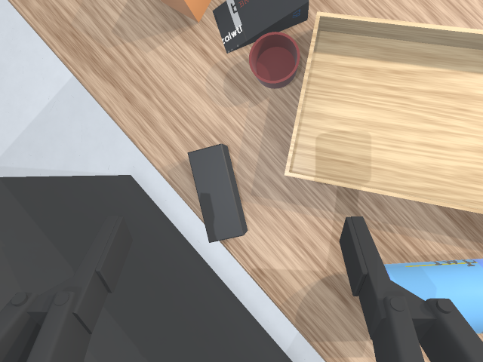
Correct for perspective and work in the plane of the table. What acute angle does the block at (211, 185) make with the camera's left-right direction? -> Approximately 76°.
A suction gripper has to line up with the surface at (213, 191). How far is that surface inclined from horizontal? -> Approximately 0°.
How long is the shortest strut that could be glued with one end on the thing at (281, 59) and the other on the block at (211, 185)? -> Approximately 6.0 cm.
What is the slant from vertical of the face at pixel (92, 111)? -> Approximately 90°.
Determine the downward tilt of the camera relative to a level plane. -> Approximately 80°.
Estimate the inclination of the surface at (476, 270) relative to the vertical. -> Approximately 28°.
